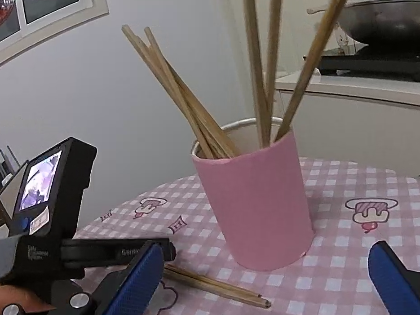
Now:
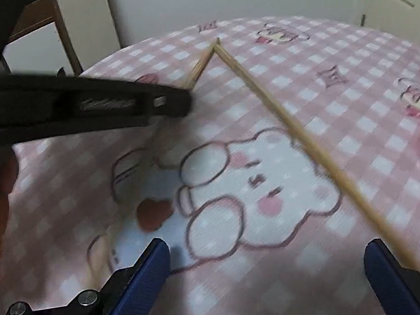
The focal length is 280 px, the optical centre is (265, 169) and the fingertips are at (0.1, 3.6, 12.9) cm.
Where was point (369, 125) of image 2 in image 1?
[196, 248]
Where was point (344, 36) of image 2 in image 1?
[190, 188]
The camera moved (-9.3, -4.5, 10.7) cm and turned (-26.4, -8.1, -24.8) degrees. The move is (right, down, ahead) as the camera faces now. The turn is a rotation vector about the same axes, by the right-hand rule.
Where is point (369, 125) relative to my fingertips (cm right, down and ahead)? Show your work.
Same point in image 1: (196, 248)
Lens distortion: too large to triangulate
Depth ≈ 16.1 cm
Right of the camera ≈ 6.3 cm
Down from the camera ≈ -2.7 cm
Offset = (right, down, depth) - fingertips = (6.3, -2.7, 16.1) - (0.1, 3.6, 12.9) = (6.2, -6.3, 3.2) cm
Between the fingers? no
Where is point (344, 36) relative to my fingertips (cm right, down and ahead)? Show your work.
Same point in image 1: (190, 188)
Lens distortion: too large to triangulate
Depth ≈ 23.9 cm
Right of the camera ≈ 7.6 cm
Down from the camera ≈ -12.8 cm
Offset = (right, down, depth) - fingertips = (7.6, -12.8, 23.9) - (0.1, 3.6, 12.9) = (7.5, -16.4, 11.0) cm
Between the fingers? no
